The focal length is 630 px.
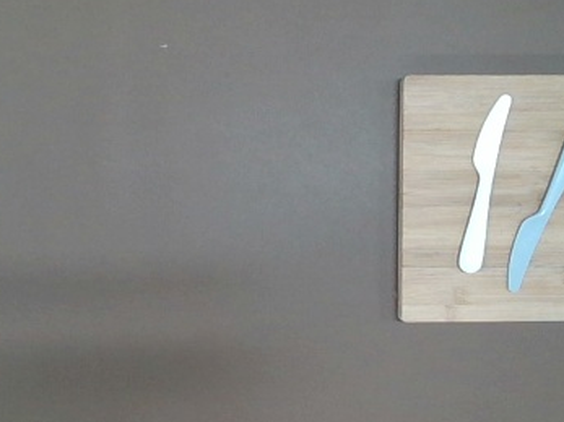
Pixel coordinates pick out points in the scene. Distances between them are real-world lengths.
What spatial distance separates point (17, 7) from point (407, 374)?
1.715ft

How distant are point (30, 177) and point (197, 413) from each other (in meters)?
0.285

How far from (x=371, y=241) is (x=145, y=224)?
0.729 feet

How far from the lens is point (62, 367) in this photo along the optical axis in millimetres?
611

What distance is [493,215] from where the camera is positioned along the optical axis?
613 millimetres

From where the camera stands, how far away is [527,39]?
62.7cm

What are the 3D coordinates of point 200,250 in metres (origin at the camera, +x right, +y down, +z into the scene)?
(-0.080, 0.040, 0.616)

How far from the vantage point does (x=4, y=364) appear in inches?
23.97

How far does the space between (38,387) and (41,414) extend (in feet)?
0.093

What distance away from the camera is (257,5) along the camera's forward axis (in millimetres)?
617

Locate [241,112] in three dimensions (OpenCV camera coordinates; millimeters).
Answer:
(-40, -94, 617)

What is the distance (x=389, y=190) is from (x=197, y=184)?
0.616 ft

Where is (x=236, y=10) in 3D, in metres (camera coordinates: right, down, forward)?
(-0.044, -0.192, 0.616)

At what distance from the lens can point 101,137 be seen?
2.006 feet

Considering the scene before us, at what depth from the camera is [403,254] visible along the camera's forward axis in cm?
61.2

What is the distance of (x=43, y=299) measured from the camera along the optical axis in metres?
0.610

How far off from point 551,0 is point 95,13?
1.447 feet

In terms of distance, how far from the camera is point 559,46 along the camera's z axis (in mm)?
628
